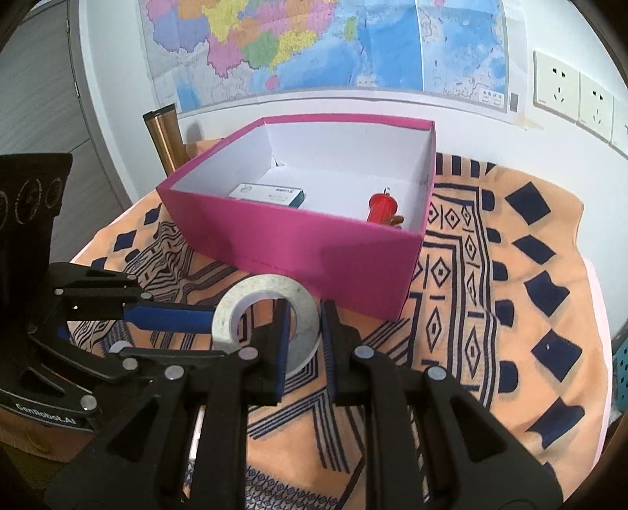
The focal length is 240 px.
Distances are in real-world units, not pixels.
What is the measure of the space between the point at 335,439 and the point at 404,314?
0.125m

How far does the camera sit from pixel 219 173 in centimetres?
34.2

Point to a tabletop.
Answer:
(510, 353)

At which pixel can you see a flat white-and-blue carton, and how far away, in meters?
(269, 194), 0.343 meters

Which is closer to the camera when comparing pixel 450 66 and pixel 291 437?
pixel 291 437

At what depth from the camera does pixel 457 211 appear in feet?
0.946

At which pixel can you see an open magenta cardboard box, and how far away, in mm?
[314,243], 175 mm

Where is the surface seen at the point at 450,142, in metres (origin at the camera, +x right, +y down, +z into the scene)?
(0.223, -0.158, 0.295)

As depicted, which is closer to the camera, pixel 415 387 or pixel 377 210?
pixel 415 387

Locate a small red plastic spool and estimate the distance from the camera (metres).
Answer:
(383,206), 0.270 metres

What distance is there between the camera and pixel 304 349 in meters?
0.110

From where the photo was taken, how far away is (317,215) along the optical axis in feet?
0.502

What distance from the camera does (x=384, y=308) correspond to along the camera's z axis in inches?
7.39

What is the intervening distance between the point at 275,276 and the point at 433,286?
0.553 feet

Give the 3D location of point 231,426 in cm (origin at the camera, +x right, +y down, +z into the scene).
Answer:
(-1.8, 4.5, 4.7)

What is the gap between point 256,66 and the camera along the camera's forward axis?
1.216 feet

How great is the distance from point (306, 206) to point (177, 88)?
0.559m

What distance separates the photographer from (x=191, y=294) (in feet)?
0.814

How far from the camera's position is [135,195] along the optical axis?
1.230 meters

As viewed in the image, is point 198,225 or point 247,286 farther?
point 198,225

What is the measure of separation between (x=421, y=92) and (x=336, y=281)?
0.302 metres
